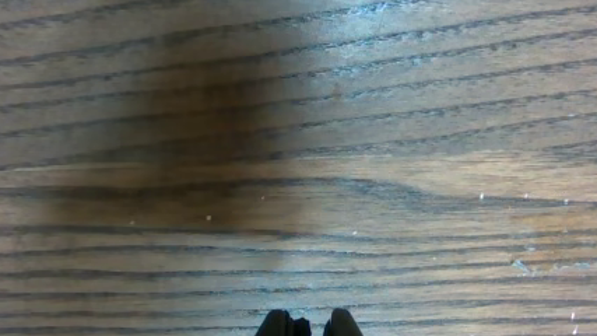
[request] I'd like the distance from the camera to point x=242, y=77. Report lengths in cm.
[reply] Roughly 10.8 cm.
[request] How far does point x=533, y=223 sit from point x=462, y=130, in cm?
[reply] I get 3.4 cm.
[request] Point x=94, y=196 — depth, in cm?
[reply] Maybe 11.1 cm.
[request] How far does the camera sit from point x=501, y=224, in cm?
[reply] I'd say 12.2 cm.
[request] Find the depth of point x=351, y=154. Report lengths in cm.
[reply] Its depth is about 11.4 cm.
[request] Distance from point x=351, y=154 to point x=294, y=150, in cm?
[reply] Best guess: 1.4 cm.
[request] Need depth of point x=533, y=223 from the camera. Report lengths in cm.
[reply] The depth is 12.3 cm.
